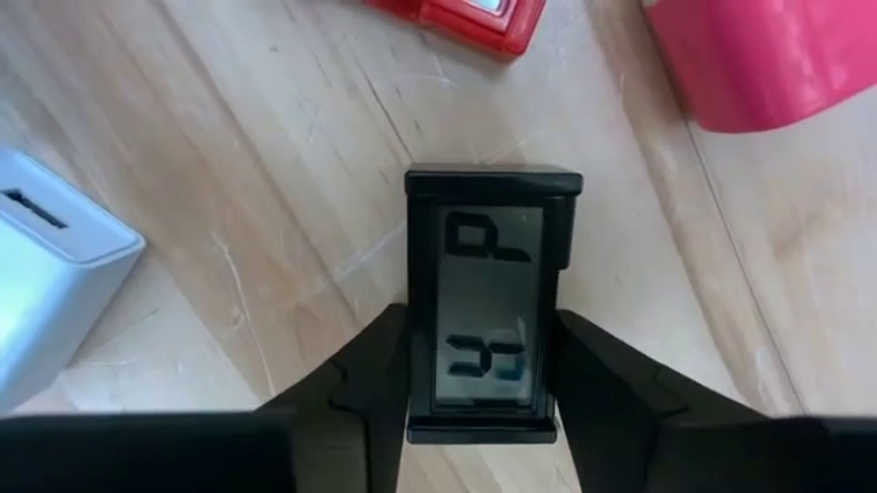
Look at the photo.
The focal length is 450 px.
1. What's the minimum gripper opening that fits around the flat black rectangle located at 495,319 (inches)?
Probably around 1.1 in.
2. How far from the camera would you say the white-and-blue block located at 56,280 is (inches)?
Its depth is about 3.2 in.
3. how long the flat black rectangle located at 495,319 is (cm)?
I'd guess 5.7 cm.
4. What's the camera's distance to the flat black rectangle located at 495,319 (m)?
0.089 m or so.
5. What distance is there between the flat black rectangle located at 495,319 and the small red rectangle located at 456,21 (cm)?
About 5.6 cm apart.
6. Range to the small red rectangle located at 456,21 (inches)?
Somewhere near 3.1 in.
